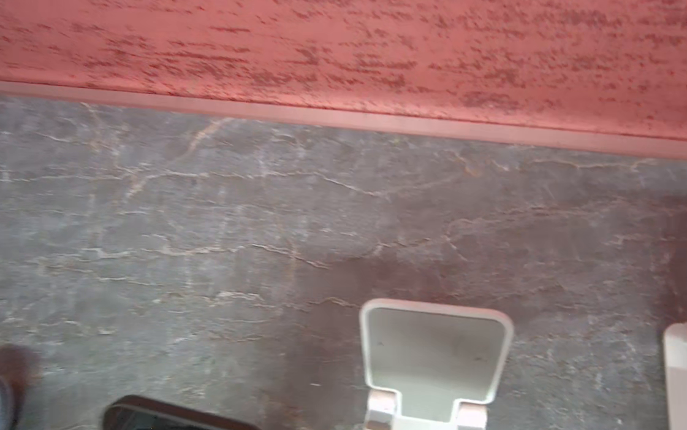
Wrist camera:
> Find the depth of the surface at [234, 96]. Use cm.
approximately 42.6 centimetres
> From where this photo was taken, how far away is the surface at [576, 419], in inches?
approximately 9.7 inches
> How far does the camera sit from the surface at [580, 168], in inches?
approximately 13.0 inches
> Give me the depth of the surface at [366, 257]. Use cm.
approximately 32.2 centimetres
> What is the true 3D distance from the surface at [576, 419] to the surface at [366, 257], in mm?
approximately 176 millimetres
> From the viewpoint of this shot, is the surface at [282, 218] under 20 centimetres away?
no
